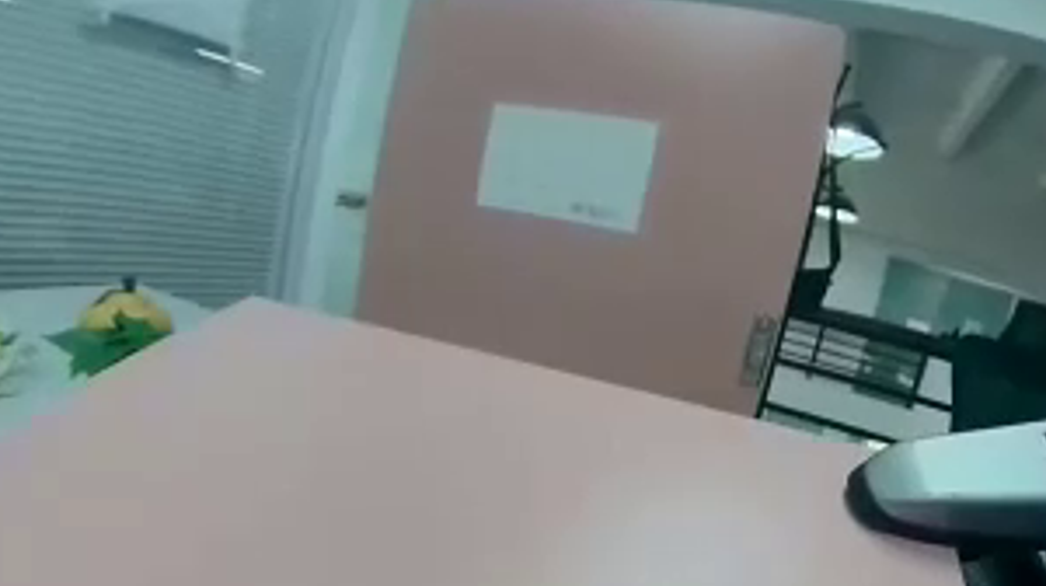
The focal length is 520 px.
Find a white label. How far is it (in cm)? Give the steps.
Pixel: (545, 165)
Edges: (558, 217), (577, 114)
Size in pixels = sqrt((577 - 558)**2 + (217 - 114)**2) = 105 px
True size ~ 5.4 cm
Depth = focal length * true size / size in pixels = 520 * 5.4 / 105 = 26.7 cm
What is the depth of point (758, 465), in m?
0.160
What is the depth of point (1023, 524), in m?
0.116
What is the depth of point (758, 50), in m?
0.223
